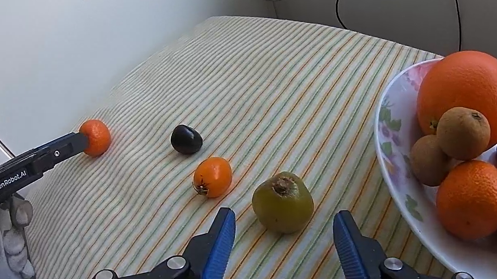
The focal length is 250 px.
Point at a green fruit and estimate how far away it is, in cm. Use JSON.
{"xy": [282, 202], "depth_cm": 12.3}
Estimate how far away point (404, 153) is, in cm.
13.1
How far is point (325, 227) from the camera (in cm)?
13.7
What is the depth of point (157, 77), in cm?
29.1
